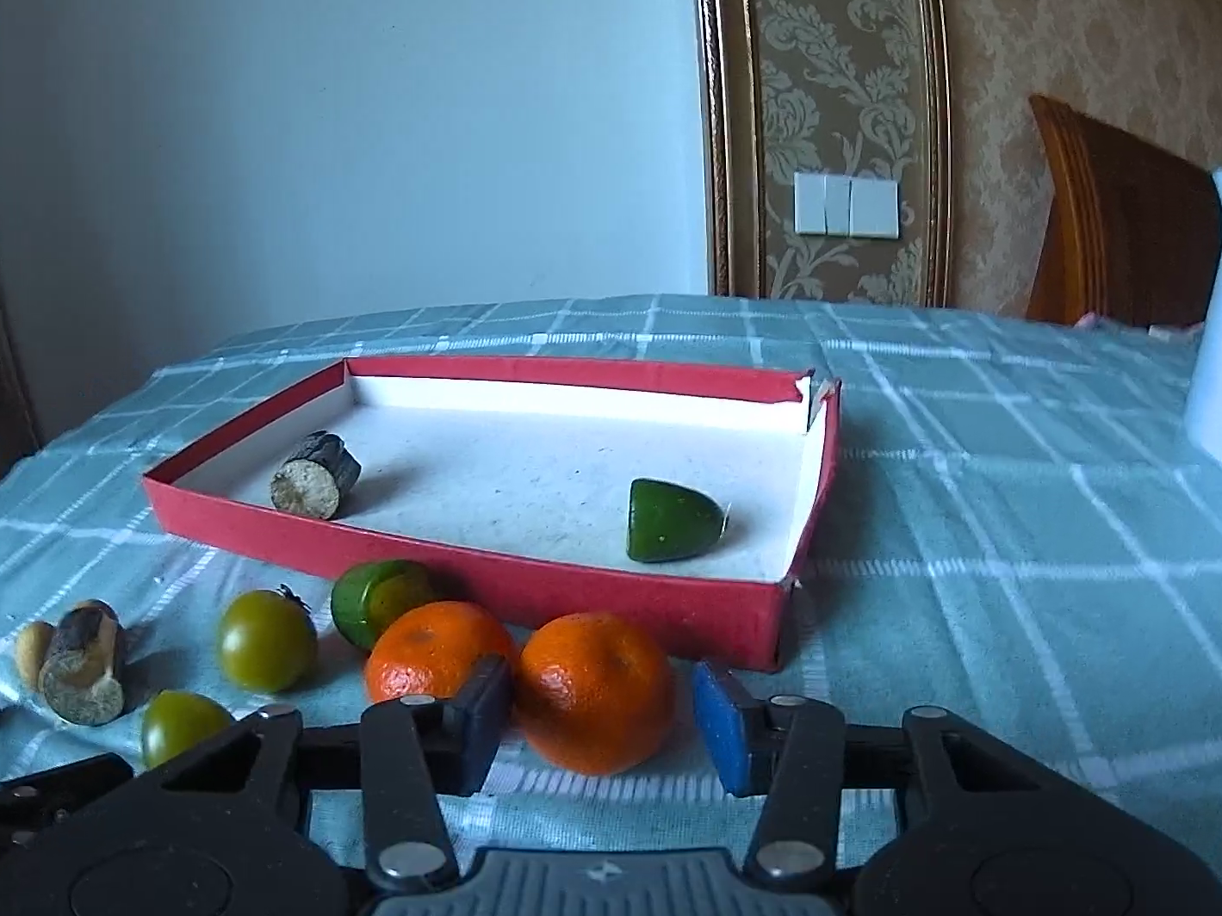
Q1. Take the orange at (597,694) as the reference point: in the frame, is the box at (496,476) up or down from it?
[a] down
[b] up
A1. b

Q2. Is the green fruit at (673,522) narrow enough for a 7 centimeters grip?
[a] No
[b] Yes
A2. b

Q3. The location of the green fruit at (673,522): how do I move the box at (496,476) there, using the camera's left/right, up/down and forward/back?
[a] right 8 centimeters / down 2 centimeters / back 8 centimeters
[b] right 8 centimeters / up 2 centimeters / back 8 centimeters
[c] left 8 centimeters / up 2 centimeters / back 8 centimeters
[d] left 8 centimeters / down 2 centimeters / back 8 centimeters
A3. a

